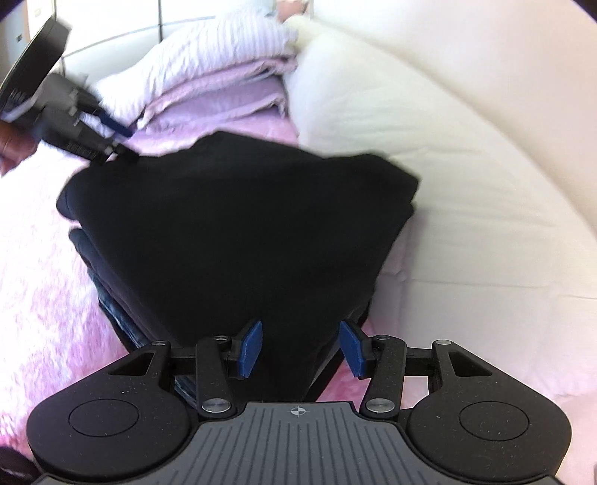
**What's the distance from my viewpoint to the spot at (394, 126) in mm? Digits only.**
362

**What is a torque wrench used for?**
It tightens a bolt or nut to a chosen amount of torque.

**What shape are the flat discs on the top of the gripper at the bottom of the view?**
Round

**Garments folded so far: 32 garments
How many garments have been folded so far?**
32 garments

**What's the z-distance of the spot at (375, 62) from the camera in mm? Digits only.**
436

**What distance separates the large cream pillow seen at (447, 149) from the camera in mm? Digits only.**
292

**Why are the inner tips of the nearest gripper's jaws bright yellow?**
They aren't yellow; the tips are blue.

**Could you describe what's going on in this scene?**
A black gripper with blue-tipped jaws is in the foreground, facing some dark folded fabric on a fluffy pink surface. Another similar black gripper reaches in from the left and touches the fabric's edge. Pale lavender bedding and a big cream cushion-like item are behind and beside it.

